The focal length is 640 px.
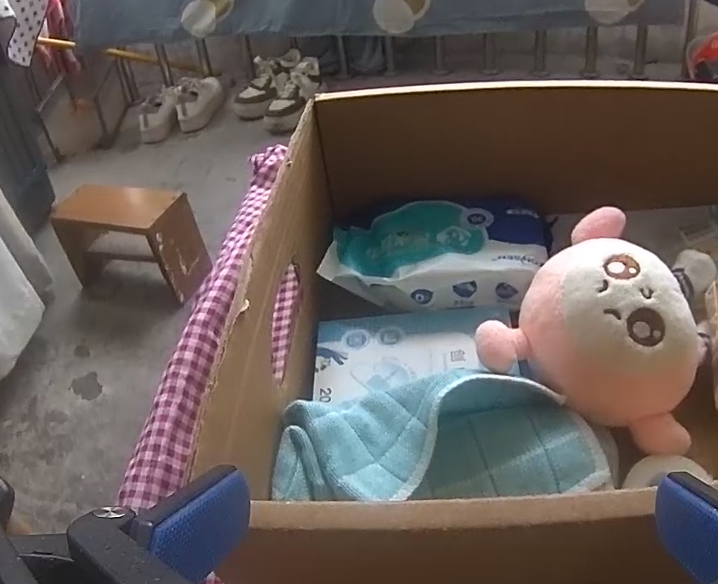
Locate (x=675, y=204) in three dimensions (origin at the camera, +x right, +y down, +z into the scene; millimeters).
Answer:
(207, -61, 383)

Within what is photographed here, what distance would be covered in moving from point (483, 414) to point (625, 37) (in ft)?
5.369

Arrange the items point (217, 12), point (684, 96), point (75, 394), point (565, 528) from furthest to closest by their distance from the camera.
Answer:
point (217, 12) → point (75, 394) → point (684, 96) → point (565, 528)

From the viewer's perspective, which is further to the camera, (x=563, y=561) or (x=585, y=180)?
(x=585, y=180)

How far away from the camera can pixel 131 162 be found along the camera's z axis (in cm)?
163.4

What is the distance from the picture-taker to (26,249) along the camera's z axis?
1.145 metres

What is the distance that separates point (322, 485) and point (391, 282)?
0.123 m

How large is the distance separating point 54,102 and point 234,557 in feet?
6.416

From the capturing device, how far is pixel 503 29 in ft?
5.158

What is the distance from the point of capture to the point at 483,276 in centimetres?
33.9

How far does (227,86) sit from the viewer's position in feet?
5.927

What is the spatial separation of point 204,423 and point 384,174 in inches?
9.25

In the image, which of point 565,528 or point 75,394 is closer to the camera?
point 565,528

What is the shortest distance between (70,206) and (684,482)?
123.8 cm

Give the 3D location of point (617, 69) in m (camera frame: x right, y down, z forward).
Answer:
(0.710, -0.643, 1.620)

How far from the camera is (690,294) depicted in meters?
0.312

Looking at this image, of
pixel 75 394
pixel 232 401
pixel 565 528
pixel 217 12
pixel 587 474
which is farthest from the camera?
pixel 217 12

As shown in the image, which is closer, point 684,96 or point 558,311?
point 558,311

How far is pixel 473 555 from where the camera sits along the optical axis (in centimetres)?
17.1

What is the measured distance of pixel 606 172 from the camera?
0.377 meters

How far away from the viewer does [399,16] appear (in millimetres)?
1596

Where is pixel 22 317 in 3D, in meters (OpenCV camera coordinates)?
(-0.629, 0.038, 1.067)

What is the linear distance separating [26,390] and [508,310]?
1.010 m
